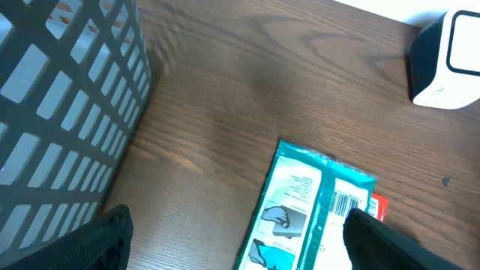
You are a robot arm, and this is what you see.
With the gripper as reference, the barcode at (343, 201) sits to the right.
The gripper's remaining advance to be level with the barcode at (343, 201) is 0.17 m.
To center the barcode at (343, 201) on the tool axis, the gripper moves 0.13 m right and 0.14 m down.
